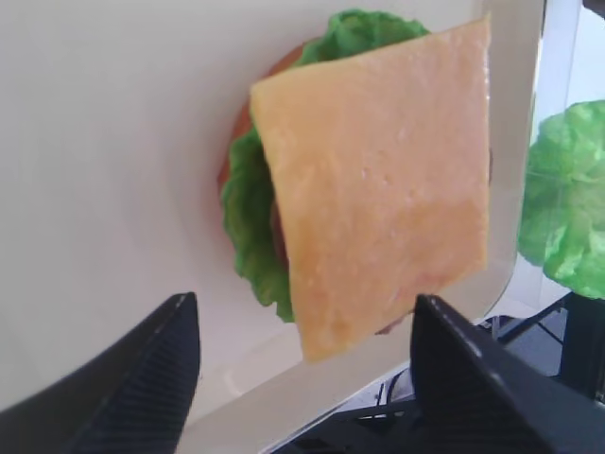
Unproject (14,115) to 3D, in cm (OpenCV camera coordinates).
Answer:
(-7.7, -2.4, 12.4)

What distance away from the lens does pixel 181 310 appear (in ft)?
0.343

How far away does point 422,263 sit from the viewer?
0.517 feet

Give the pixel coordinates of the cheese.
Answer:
(378, 181)

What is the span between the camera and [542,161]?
0.260m

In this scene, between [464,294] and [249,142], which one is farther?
[464,294]

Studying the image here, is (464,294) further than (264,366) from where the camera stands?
Yes

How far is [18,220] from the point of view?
13.3 centimetres

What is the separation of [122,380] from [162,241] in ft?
0.279

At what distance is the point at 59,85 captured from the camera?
0.128 metres

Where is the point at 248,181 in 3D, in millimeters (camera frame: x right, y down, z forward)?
(-18, -8, 146)

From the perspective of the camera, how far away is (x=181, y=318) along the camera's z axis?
0.338 feet

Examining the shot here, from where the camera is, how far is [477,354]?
0.086 m

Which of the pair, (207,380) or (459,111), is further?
(207,380)

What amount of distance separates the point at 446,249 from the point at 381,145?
49 millimetres

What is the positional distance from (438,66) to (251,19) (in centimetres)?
6.1

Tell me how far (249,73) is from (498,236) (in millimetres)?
166

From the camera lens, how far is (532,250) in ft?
0.930
